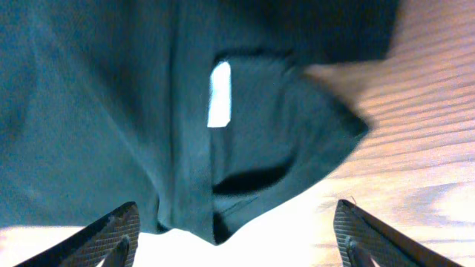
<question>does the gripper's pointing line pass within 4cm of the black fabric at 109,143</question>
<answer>Nope</answer>
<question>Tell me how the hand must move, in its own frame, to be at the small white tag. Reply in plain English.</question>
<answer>Move the gripper 0.9cm to the left, 4.3cm up and 6.3cm forward.</answer>
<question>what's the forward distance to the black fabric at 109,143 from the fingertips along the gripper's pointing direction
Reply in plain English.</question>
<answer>About 6.9cm along the axis.</answer>
